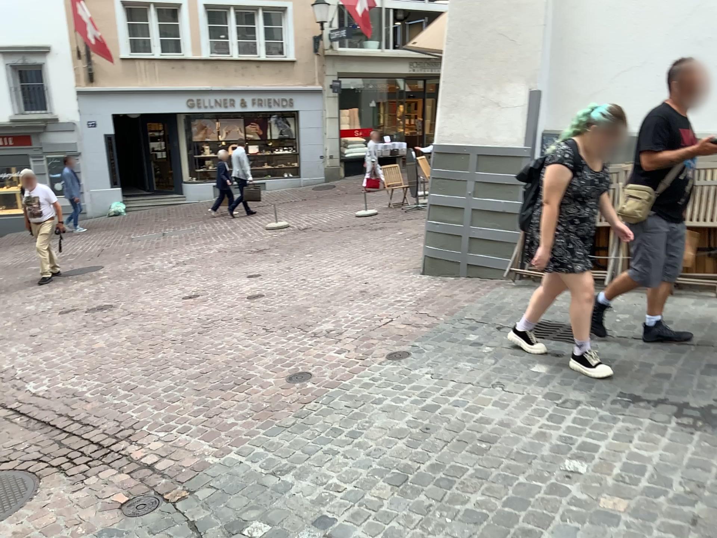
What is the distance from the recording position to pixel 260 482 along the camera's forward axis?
9.17 feet

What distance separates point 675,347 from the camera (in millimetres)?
3887

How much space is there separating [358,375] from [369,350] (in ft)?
1.56

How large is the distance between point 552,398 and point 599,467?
74cm

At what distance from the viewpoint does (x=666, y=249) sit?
11.6 ft

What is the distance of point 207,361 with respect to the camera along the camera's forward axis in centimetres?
458

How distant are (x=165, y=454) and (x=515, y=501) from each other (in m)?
1.84

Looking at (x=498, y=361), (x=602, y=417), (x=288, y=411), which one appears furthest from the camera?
(x=498, y=361)

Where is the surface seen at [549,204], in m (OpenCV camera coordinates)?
(1.09, -0.36, 3.31)

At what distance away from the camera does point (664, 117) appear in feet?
10.9

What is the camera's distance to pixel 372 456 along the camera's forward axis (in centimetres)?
289

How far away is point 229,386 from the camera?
13.2ft

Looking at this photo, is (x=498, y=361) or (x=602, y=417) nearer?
(x=602, y=417)

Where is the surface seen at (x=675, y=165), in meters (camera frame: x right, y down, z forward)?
(1.83, -0.59, 3.39)

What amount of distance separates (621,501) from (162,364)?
3424mm

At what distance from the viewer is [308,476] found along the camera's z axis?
9.15ft

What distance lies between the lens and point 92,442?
344cm

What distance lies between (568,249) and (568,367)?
0.84 m

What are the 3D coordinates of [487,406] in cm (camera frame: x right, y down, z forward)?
(74, 75, 328)

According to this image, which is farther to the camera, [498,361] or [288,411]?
[498,361]

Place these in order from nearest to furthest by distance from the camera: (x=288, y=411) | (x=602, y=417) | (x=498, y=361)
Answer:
(x=602, y=417) → (x=288, y=411) → (x=498, y=361)

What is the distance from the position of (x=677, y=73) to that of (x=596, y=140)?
2.53 ft
